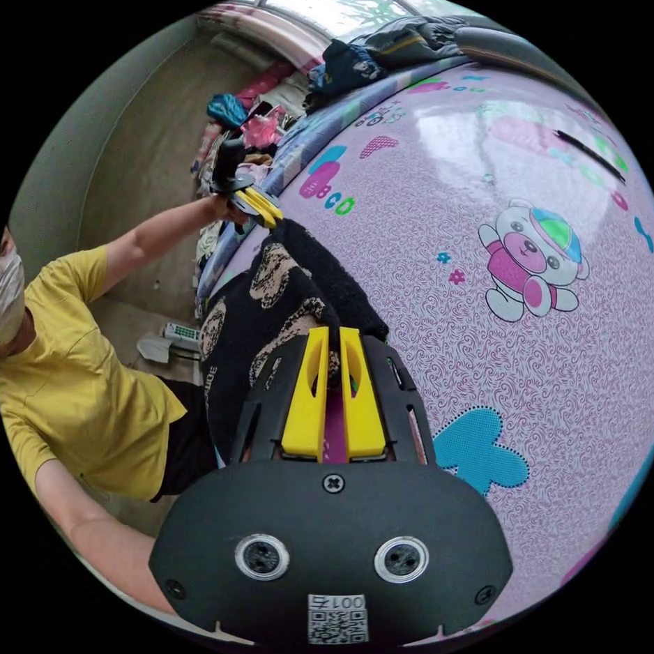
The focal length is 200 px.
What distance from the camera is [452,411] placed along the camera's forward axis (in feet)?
0.44

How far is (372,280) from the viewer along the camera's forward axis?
22.7 cm

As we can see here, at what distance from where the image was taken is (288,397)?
0.07 metres

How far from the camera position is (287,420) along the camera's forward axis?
6.7 cm

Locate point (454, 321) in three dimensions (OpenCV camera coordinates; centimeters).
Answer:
(11.3, -0.5, 15.4)

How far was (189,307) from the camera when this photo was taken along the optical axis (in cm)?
293.1

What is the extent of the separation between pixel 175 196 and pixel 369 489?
9.848ft

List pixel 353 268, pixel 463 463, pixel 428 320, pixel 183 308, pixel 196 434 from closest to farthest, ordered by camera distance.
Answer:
pixel 463 463 < pixel 428 320 < pixel 353 268 < pixel 196 434 < pixel 183 308

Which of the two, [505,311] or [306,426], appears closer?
[306,426]

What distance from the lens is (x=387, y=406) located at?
0.229 ft

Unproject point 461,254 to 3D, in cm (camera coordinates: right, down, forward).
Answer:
(13.2, -7.2, 16.1)

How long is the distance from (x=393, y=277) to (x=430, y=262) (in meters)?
0.04

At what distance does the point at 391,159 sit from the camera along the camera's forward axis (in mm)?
260

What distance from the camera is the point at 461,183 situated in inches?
6.67

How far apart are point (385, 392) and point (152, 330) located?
146.13 inches

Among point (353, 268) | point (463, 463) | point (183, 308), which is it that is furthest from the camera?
point (183, 308)

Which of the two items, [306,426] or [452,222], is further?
[452,222]

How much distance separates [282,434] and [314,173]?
0.59 m

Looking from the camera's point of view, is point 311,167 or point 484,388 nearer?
point 484,388

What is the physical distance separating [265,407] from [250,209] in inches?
13.04

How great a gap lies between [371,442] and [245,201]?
0.38 m

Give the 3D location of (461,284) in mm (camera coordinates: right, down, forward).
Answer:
(125, -40, 156)

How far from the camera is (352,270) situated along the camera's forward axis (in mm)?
254
